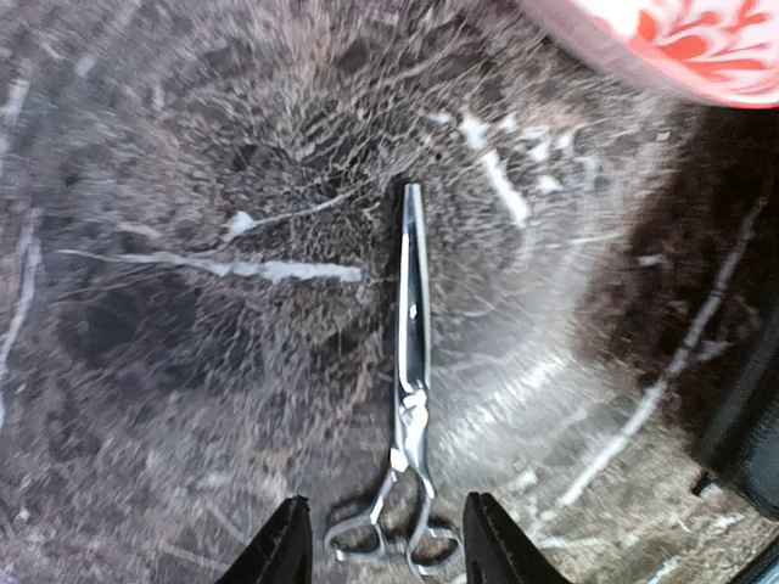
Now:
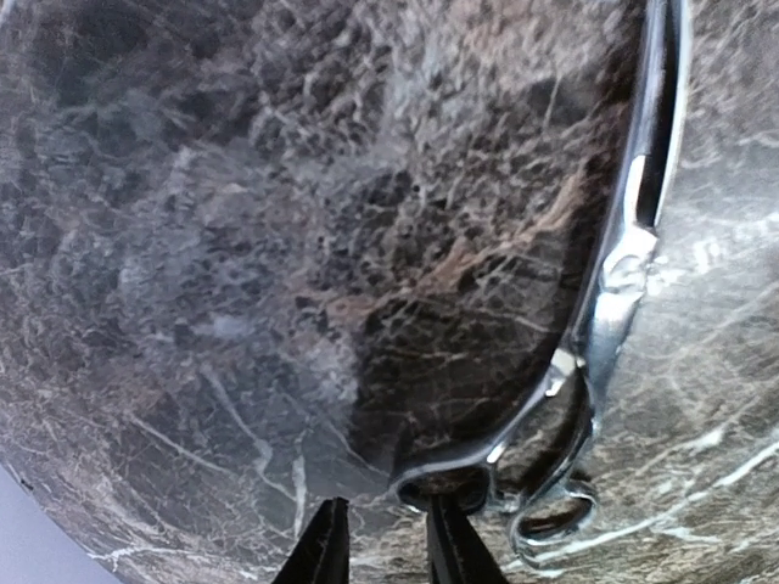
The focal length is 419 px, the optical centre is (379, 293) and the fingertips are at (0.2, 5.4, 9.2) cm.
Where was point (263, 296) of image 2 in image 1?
[232, 460]
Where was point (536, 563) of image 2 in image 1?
out of view
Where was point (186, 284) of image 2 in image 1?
[189, 459]
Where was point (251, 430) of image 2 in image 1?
[243, 535]
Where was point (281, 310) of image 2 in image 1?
[243, 465]
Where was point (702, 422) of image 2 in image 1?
[513, 472]
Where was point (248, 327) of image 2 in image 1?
[228, 478]
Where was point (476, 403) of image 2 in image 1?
[357, 490]
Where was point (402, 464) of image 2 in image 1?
[328, 529]
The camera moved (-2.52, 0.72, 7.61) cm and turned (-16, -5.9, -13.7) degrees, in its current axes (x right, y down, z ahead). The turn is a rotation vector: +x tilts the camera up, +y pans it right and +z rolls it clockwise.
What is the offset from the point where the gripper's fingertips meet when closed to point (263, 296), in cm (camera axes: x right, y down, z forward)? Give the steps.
Match in image 1: (232, 460)
Lens distortion: too large to triangulate
Estimated depth: about 8.3 cm
Right of the camera = (x - centre x) * depth / focal length = (263 - 379) * 8.3 / 419 = -2.3 cm
Down from the camera = (y - centre y) * depth / focal length = (296 - 293) * 8.3 / 419 = 0.1 cm
From the fingertips = (right, down, depth) - fingertips = (-2.3, 0.1, 8.3) - (0.2, 5.4, 9.2) = (-2.5, -5.3, -0.9) cm
Between the fingers? no
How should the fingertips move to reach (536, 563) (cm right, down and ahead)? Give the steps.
Match in image 1: out of view, so can't triangulate
Estimated depth: about 11.0 cm
Right of the camera: about 5.1 cm
Down from the camera: about 8.8 cm
From the fingertips = (right, down, depth) - fingertips = (5.1, 8.8, 11.0) - (0.2, 5.4, 9.2) = (4.9, 3.4, 1.8) cm
Between the fingers? no
